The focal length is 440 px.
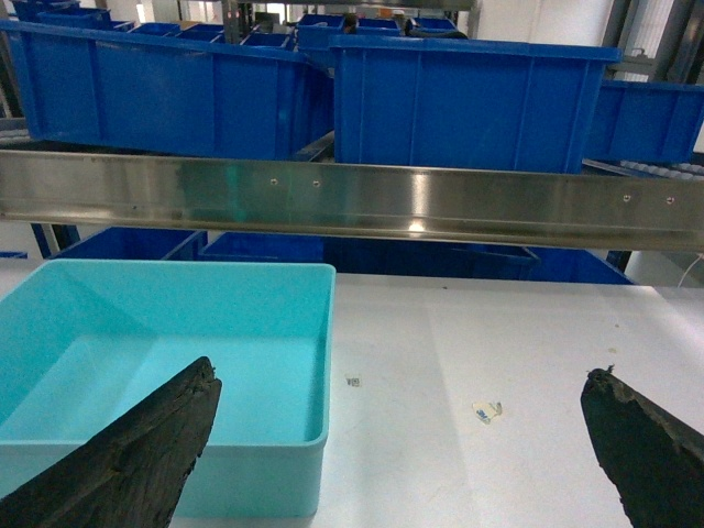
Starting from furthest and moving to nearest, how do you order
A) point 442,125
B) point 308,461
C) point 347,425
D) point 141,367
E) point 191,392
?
point 442,125 > point 141,367 > point 347,425 > point 308,461 > point 191,392

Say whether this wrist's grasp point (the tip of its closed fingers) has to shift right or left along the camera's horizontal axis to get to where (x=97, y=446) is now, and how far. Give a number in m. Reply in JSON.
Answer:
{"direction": "left", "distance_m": 0.052}

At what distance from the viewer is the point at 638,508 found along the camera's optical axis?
8.3 cm

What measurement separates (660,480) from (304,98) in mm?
728

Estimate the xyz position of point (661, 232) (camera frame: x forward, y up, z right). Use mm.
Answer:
(619, 58, 428)

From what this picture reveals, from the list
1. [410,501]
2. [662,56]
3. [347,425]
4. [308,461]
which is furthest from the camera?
[662,56]

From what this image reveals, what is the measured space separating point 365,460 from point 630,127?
794 mm

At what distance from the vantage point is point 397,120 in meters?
0.553

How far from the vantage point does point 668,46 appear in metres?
1.487

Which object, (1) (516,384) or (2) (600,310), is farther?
(2) (600,310)

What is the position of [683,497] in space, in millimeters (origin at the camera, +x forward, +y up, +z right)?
(72, -37, 54)

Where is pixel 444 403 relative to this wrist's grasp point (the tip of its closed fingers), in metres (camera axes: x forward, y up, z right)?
(0.348, -0.110, 0.078)

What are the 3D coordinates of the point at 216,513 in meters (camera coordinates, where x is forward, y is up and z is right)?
(0.330, -0.181, -0.108)

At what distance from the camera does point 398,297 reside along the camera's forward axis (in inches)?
24.19

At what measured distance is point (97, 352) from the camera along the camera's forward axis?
488 mm

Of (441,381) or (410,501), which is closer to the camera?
(410,501)

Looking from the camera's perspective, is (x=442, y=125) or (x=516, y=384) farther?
(x=442, y=125)

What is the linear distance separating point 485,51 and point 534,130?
4.72 inches

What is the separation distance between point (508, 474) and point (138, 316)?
421 mm

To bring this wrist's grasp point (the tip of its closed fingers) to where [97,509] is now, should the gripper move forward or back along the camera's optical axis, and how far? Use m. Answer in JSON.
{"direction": "back", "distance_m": 0.039}

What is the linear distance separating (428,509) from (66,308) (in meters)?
0.431

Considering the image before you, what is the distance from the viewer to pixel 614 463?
0.089 meters

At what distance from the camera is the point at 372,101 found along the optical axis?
54.5cm

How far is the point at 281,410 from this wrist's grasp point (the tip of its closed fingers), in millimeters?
356

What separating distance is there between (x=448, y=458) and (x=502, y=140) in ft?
1.291

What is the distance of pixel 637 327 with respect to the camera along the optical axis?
59.4cm

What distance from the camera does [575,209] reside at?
596 mm
